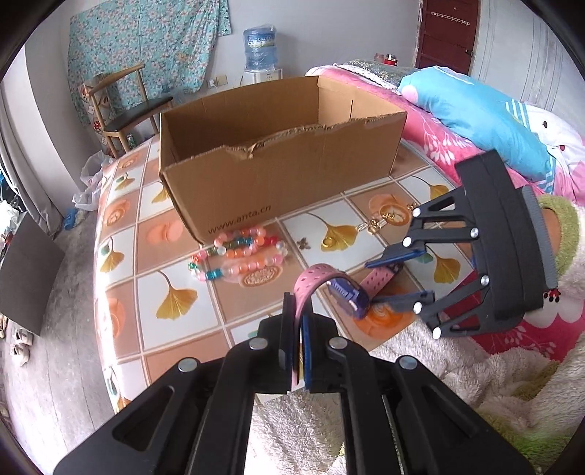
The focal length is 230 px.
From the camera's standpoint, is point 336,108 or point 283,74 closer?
point 336,108

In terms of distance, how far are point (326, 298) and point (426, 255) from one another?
137 millimetres

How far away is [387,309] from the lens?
0.20 meters

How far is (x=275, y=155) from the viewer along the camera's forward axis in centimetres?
20.4

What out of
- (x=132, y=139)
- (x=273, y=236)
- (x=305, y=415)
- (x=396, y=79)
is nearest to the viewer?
(x=305, y=415)

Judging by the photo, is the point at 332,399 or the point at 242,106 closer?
the point at 332,399

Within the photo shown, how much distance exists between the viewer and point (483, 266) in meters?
0.10

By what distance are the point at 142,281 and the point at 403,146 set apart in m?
0.48

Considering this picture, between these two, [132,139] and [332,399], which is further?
[132,139]

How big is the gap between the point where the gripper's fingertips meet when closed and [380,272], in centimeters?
11.2

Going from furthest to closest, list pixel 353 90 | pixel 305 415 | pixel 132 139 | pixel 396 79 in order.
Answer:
1. pixel 132 139
2. pixel 396 79
3. pixel 353 90
4. pixel 305 415

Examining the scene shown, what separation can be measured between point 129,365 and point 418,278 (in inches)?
13.04

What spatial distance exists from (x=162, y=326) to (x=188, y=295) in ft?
0.15

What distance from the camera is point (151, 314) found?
205 mm

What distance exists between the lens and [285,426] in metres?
0.16

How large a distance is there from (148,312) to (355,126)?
31.0cm

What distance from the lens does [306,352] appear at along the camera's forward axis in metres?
0.08

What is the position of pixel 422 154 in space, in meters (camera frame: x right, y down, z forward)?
(0.250, -0.178, 0.356)

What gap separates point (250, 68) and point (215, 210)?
1.82 meters

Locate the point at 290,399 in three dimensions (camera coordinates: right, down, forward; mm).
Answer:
(-2, 138, 171)

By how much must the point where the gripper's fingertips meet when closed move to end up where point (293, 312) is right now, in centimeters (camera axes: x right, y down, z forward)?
(0.0, -0.5, -3.2)

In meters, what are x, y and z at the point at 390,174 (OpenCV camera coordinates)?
(0.158, -0.118, 0.328)

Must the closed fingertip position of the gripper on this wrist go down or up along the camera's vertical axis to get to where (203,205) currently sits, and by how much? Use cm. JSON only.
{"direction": "up", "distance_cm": 7.5}

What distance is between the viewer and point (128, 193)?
33.2cm

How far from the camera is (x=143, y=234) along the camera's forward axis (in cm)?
27.3

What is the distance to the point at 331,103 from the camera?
1.139ft

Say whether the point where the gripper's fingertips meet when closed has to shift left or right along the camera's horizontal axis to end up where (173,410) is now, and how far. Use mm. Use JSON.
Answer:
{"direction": "left", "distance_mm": 33}
